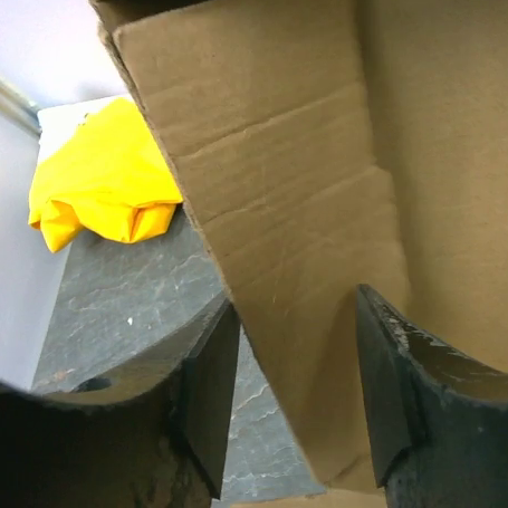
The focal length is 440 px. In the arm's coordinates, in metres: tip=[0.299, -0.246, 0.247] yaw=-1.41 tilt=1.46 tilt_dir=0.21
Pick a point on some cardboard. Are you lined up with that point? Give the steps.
Cardboard: at (499, 84)
Going straight down, the gripper lands at: (292, 295)
Gap right in the image ≈ 0.078 m
Gap up in the image ≈ 0.045 m
Image right, in the arm's axes = (cos(yaw), sin(yaw)) = (cos(-1.41), sin(-1.41)) = (0.160, -0.987)
Image up, in the arm's axes = (-sin(yaw), cos(yaw)) = (0.987, 0.160)
Move = gap right × image right + gap up × image up = 0.078 × (0.160, -0.987) + 0.045 × (0.987, 0.160) = (0.057, -0.070) m
Target = tip + move = (0.299, -0.246) + (0.057, -0.070) = (0.356, -0.316) m
Length of the move = √(0.057² + (-0.070)²) = 0.090 m
Lined up (within 0.02 m)? 0.090 ≥ 0.02, so no
